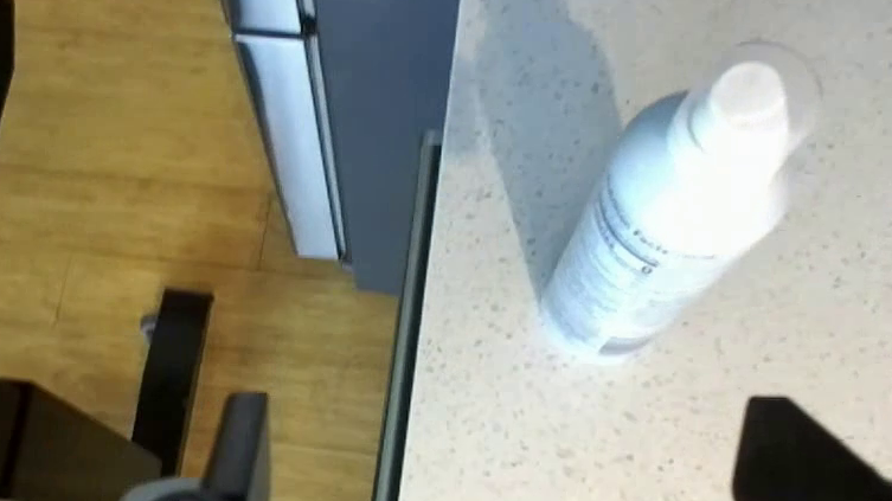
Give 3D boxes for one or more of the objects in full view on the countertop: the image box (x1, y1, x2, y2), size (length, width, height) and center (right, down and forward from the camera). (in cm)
white spray bottle: [541, 43, 820, 362], [5.3, 5.2, 18.1], [7.6, -0.1, 34.9] cm

